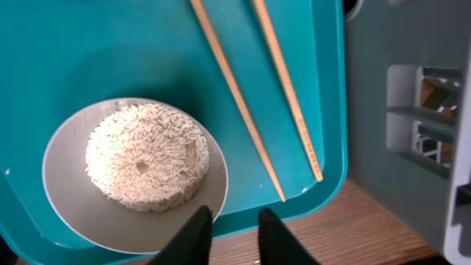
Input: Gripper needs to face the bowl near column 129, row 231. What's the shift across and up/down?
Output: 8.4 cm to the left, 8.0 cm down
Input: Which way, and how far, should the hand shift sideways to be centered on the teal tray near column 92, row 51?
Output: 10.5 cm to the left
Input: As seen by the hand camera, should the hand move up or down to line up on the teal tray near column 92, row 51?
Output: up
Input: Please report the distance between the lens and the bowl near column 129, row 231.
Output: 18.7 cm
